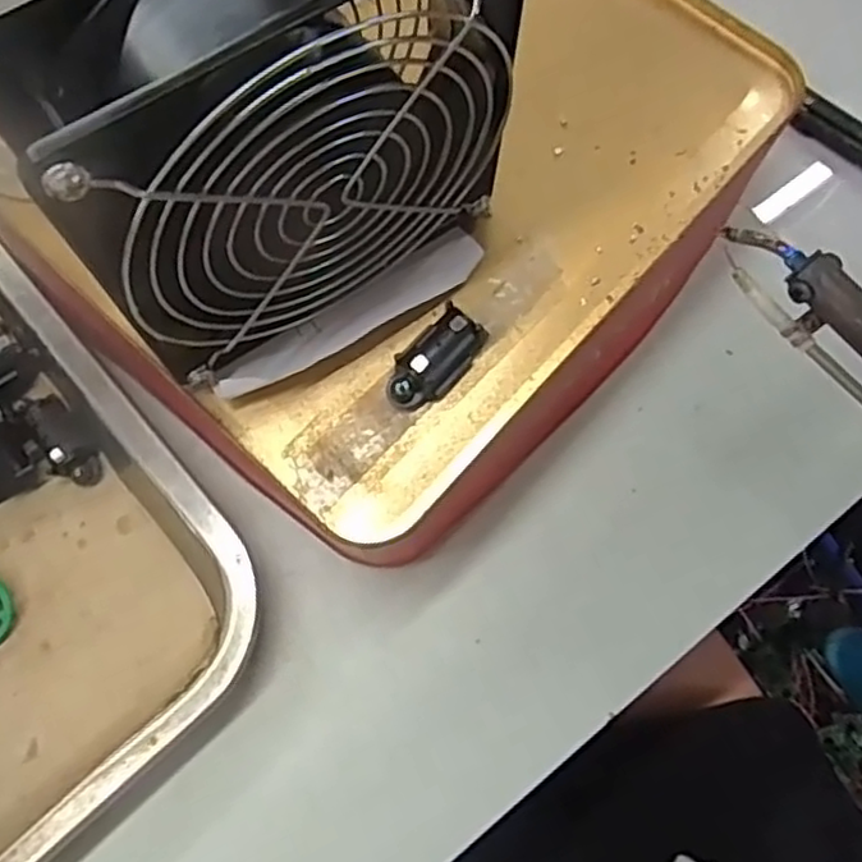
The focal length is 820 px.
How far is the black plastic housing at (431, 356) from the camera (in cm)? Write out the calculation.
Endpoints: (473, 320), (393, 406)
Real size ≈ 3.7 cm
Apparent size = √((473 − 393)² + (406 − 320)²) = 117 px
Depth = focal length × real size / apparent size = 820 × 3.7 / 117 = 25.9 cm
